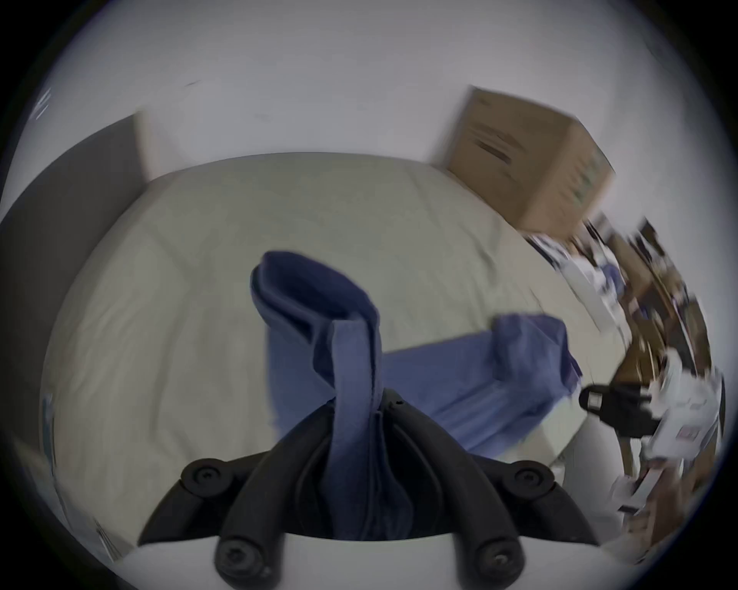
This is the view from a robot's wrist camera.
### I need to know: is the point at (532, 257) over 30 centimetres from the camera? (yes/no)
Yes

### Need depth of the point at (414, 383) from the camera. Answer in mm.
Around 257 millimetres

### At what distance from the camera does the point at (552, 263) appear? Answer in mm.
Around 552 millimetres

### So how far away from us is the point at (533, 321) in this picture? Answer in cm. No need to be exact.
Around 33 centimetres

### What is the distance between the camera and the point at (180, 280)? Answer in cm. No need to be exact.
Around 30 centimetres

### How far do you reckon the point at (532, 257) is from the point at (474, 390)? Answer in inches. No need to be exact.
Around 21 inches

